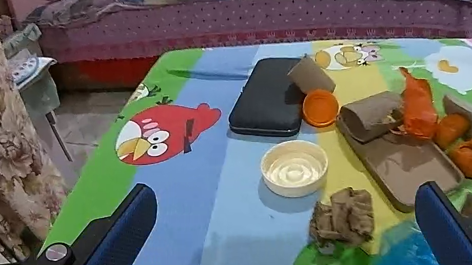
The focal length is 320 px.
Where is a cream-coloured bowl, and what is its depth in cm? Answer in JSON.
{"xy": [293, 168], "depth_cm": 28.4}
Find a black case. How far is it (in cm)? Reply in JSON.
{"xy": [268, 108], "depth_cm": 36.2}
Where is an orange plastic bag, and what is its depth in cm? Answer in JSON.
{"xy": [418, 110], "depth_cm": 29.6}
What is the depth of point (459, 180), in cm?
25.0
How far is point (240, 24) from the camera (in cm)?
119.1
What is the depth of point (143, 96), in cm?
43.8
